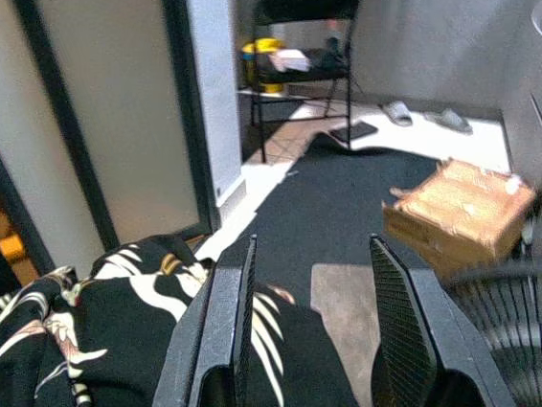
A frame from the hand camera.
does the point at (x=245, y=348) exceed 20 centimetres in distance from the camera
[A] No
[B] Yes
A
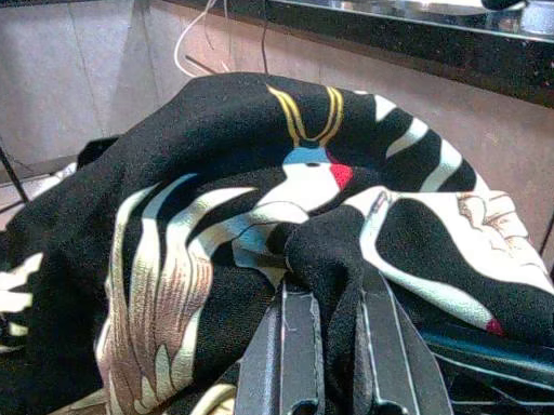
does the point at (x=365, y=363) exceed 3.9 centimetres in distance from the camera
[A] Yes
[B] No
A
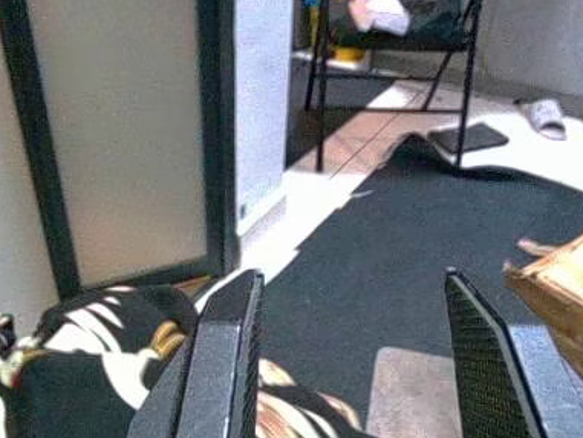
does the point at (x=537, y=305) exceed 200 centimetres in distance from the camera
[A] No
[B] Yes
A
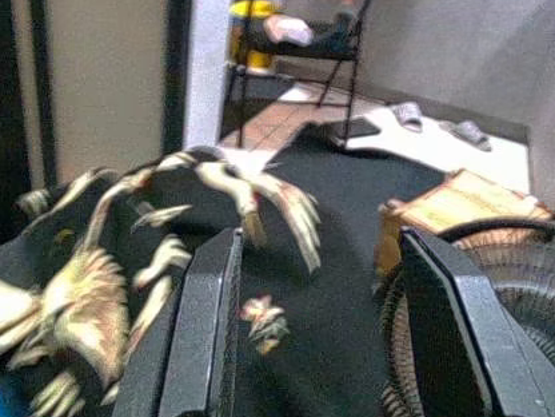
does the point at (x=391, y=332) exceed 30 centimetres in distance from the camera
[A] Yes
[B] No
A
